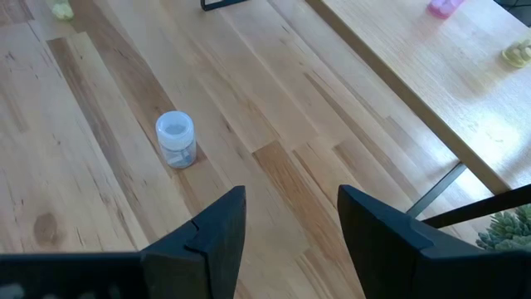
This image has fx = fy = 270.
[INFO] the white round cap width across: 3.1 cm
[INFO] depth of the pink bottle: 24.3 cm
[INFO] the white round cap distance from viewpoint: 23.9 cm
